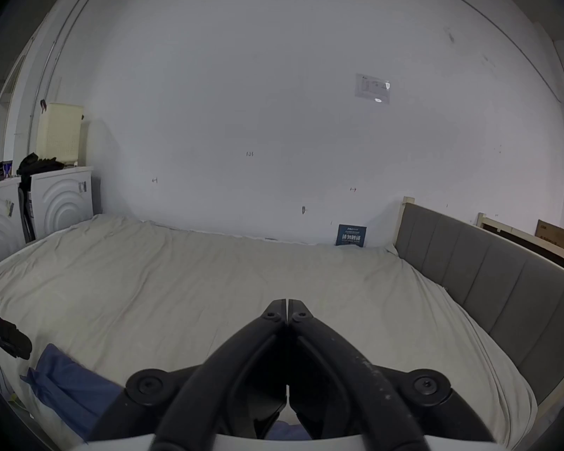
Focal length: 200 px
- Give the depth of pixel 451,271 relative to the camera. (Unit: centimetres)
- About 55.6 centimeters
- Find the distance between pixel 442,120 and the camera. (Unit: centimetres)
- About 91.7 centimeters
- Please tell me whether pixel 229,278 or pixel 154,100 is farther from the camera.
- Pixel 154,100
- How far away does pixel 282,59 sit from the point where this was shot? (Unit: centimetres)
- About 88.9 centimeters
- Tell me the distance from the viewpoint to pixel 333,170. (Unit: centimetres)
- About 106.3 centimeters
